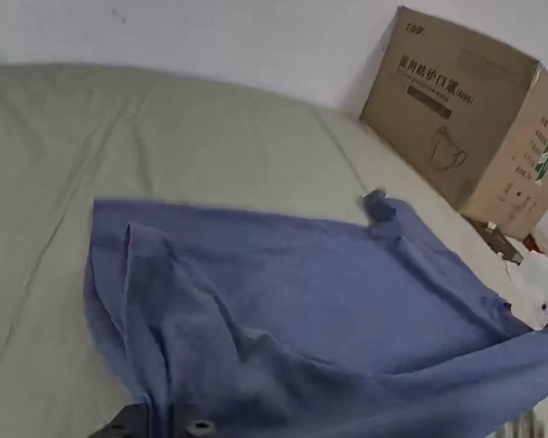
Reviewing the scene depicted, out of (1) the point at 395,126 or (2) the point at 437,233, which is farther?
(1) the point at 395,126

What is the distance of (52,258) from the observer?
0.873 feet

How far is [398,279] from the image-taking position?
15.44 inches

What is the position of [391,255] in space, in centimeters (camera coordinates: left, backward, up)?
(-15.4, -42.9, -4.2)

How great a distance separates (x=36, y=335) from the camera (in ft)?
0.66

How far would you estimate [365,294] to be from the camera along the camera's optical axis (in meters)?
0.35

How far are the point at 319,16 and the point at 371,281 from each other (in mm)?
1016

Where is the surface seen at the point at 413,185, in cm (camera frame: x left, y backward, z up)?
(-38.4, -89.1, 9.8)

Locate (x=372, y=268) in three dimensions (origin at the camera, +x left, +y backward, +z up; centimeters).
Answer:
(-11.8, -39.1, -5.4)

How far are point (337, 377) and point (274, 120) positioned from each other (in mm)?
714

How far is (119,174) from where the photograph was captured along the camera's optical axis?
417 mm

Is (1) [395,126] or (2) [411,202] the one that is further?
(1) [395,126]

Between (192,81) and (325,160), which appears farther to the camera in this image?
(192,81)

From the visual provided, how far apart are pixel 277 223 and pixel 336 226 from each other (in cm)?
7.8

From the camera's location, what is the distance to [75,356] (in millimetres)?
205

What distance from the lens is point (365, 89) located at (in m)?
1.28

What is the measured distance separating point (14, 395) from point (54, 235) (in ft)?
0.58

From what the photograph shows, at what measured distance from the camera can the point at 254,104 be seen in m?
0.92

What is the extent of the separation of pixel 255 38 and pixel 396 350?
1026mm

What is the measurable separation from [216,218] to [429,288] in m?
0.28

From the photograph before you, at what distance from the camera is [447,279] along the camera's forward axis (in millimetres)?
421

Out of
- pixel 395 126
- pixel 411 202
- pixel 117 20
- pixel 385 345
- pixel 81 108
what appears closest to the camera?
pixel 385 345

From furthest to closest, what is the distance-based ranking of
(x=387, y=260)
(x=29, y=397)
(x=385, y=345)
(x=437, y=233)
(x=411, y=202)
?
(x=411, y=202)
(x=437, y=233)
(x=387, y=260)
(x=385, y=345)
(x=29, y=397)
